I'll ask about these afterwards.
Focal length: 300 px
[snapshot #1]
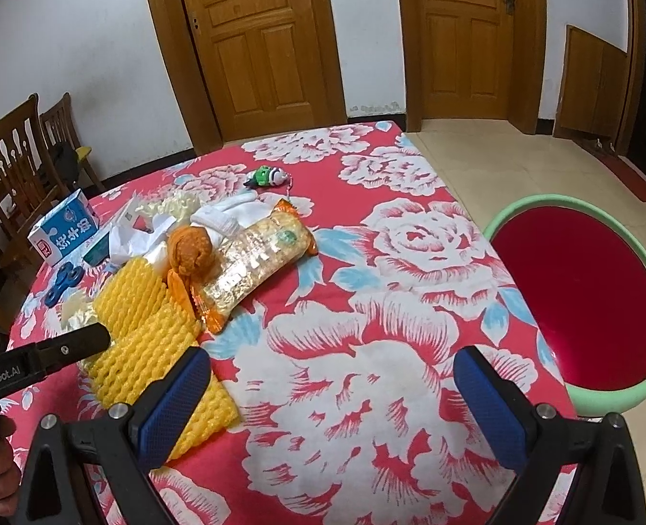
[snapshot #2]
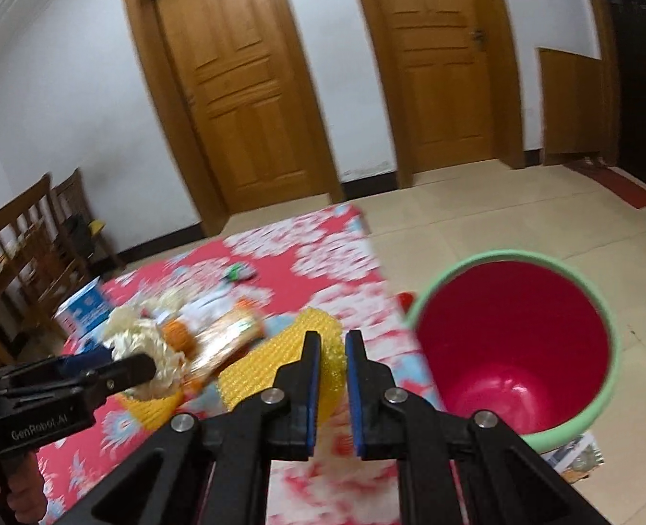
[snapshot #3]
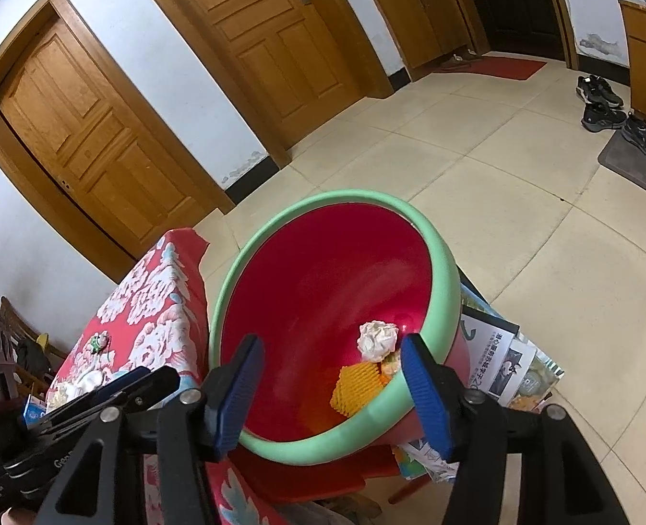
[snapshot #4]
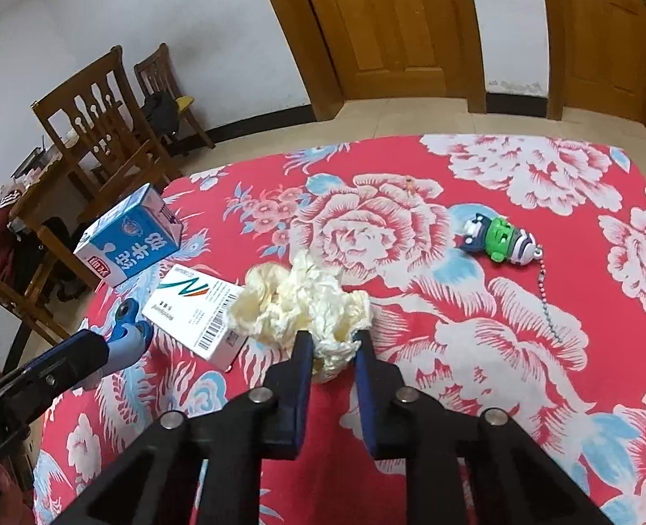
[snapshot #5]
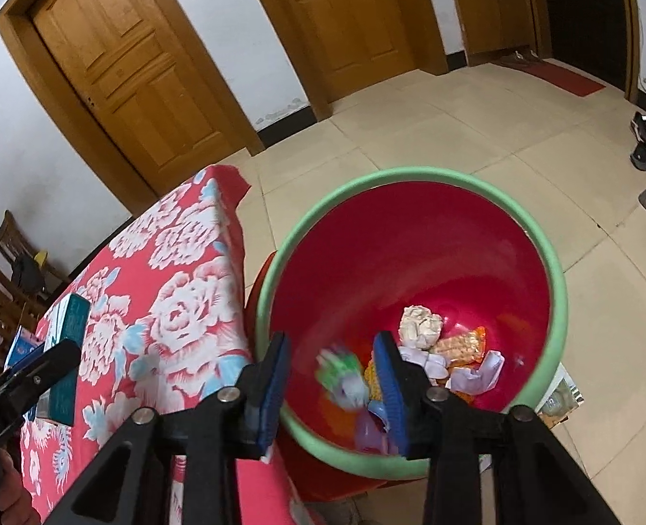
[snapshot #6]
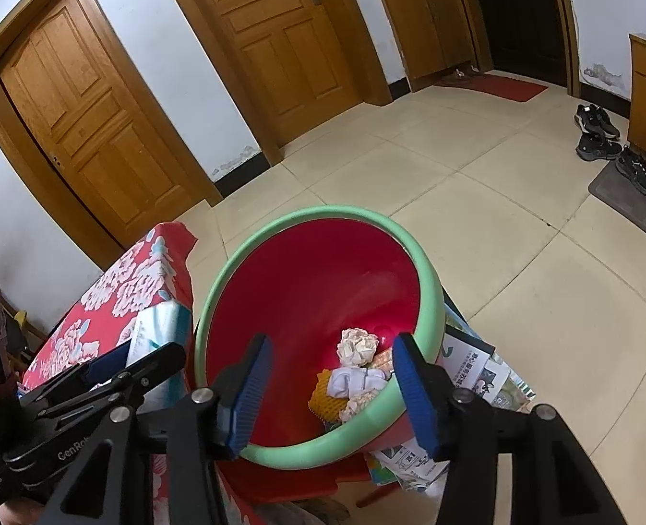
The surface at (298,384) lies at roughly 16.1 inches from the camera.
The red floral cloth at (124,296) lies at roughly 13.5 inches from the camera.
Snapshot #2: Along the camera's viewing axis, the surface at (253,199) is 82.6 inches out.
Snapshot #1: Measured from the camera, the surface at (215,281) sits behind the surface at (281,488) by 2.9 inches.
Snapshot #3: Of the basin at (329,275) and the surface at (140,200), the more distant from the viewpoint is the surface at (140,200).
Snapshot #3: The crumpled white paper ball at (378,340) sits 16.0 inches from the camera.
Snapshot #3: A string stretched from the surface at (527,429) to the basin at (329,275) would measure 12.4 inches.
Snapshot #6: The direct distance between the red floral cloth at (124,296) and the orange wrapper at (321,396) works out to 12.5 inches.
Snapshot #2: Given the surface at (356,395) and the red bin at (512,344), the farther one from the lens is the red bin at (512,344).
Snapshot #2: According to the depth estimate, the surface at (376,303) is 11.4 inches from the camera.
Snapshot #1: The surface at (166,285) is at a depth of 8.0 inches.
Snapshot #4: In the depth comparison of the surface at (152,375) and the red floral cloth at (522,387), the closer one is the red floral cloth at (522,387).
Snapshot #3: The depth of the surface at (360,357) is 16.9 inches.
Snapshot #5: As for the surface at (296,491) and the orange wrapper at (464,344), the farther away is the orange wrapper at (464,344).
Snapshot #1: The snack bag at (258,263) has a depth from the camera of 7.8 inches.
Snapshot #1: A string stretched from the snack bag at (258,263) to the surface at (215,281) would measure 1.3 inches.
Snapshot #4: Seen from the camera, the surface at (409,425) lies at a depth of 2.7 inches.
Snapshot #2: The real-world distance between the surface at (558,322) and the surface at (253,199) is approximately 81.0 inches.
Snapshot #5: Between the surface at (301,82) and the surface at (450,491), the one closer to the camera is the surface at (450,491).
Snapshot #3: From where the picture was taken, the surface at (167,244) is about 16.4 inches away.
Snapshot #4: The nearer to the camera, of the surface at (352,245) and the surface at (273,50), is the surface at (352,245).
